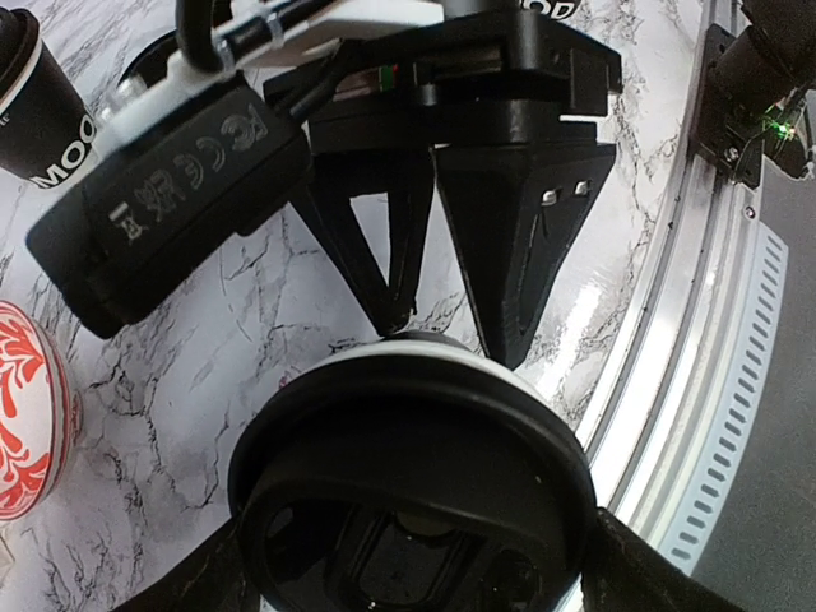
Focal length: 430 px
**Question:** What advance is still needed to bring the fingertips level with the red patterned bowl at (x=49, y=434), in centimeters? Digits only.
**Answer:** 4.2

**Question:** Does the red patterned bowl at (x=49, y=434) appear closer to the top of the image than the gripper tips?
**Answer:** yes

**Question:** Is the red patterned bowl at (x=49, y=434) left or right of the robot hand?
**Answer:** left

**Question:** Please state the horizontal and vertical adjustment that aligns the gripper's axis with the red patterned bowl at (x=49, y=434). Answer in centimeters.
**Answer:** left: 16.6, down: 2.0

